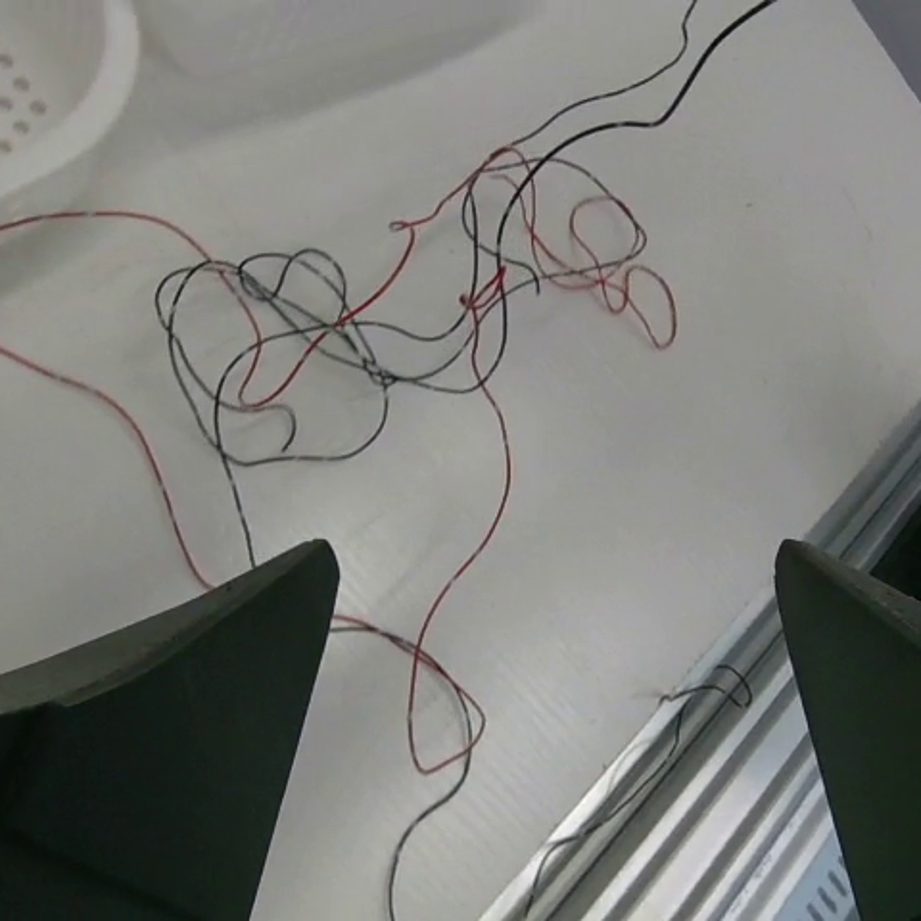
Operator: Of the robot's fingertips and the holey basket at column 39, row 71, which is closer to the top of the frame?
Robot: the holey basket at column 39, row 71
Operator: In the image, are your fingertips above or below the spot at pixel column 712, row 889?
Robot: above
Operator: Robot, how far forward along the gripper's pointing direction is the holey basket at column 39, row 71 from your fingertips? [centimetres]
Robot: 26.6
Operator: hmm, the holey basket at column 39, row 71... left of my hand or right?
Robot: left
